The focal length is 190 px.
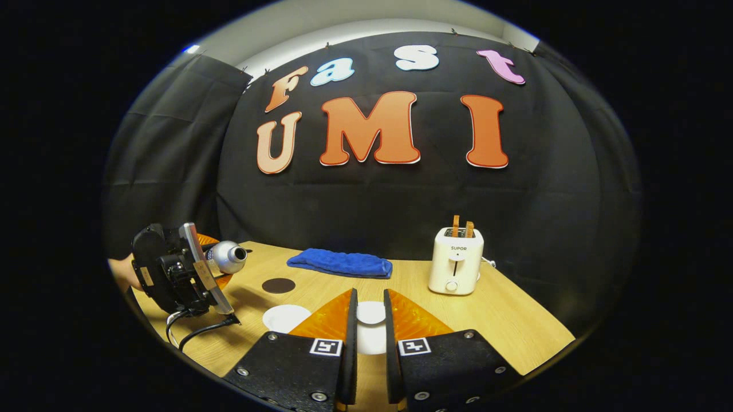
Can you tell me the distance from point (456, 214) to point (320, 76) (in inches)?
39.30

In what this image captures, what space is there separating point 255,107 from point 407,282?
1403 millimetres

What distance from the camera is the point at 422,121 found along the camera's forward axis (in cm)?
53.2

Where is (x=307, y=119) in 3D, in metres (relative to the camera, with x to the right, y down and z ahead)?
(-0.276, -0.467, 0.703)

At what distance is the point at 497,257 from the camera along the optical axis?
0.509 meters

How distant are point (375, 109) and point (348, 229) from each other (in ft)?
1.743

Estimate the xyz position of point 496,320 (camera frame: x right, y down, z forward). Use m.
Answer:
(0.249, 0.244, 0.226)

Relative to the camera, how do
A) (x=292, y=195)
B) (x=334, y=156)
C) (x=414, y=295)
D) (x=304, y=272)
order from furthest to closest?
(x=292, y=195) → (x=334, y=156) → (x=304, y=272) → (x=414, y=295)

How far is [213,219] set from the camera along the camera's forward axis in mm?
894

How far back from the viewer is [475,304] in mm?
306

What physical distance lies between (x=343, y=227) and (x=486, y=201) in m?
0.523

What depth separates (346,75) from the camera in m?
0.638

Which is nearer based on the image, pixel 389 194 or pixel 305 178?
pixel 389 194

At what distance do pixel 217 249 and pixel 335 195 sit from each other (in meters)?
0.496

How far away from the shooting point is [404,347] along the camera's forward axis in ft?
0.198

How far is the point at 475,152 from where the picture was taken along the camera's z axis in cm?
47.8

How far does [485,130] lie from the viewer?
17.62 inches

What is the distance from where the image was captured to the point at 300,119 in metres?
0.718

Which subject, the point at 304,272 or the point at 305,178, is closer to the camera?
the point at 304,272

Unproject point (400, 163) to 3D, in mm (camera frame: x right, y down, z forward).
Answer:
(104, -177, 586)

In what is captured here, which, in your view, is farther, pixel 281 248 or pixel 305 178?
pixel 281 248

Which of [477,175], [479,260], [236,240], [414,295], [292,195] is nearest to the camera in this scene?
[479,260]

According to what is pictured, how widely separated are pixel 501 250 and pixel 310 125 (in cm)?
94.9
